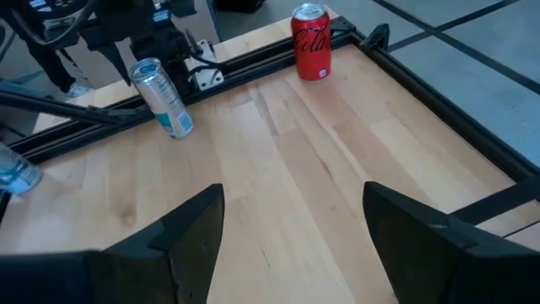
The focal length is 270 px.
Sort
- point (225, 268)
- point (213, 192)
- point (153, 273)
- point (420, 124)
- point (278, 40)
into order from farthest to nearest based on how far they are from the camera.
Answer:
1. point (278, 40)
2. point (420, 124)
3. point (225, 268)
4. point (213, 192)
5. point (153, 273)

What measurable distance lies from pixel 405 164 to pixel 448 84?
57.49 inches

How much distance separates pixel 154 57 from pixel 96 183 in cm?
23.6

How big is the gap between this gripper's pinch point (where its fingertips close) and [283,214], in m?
0.261

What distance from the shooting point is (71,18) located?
1.145 feet

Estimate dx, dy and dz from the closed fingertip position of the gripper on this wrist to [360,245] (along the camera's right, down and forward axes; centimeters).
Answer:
(9.7, 9.0, 21.0)

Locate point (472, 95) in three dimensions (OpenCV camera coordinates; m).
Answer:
(1.072, -0.301, 1.432)

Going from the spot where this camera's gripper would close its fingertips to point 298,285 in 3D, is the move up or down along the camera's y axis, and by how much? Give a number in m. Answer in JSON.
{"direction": "down", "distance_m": 0.130}

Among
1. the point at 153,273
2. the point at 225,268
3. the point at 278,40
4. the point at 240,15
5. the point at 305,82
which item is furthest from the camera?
the point at 240,15

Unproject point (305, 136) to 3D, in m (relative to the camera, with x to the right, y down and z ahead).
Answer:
(0.057, -0.026, 0.439)

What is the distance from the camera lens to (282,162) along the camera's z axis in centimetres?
41.6

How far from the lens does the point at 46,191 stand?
0.477 meters

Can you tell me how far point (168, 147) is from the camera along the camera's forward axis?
485mm

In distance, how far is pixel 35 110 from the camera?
0.455 metres

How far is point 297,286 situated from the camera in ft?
1.002

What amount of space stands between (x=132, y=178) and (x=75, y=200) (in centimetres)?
9.9

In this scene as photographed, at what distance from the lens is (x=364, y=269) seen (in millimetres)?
303

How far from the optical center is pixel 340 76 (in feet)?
1.684

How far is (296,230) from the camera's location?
0.346m

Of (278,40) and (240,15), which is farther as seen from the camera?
(240,15)

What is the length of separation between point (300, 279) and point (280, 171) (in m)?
0.151

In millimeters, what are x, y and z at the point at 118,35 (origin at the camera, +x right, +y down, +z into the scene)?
(-205, -159, 369)

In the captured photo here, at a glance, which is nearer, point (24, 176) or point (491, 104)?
point (24, 176)

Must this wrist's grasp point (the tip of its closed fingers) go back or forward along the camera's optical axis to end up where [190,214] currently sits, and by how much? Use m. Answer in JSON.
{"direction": "back", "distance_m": 0.032}

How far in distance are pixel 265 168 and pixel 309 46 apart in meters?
0.217

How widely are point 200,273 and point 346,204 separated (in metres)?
0.302
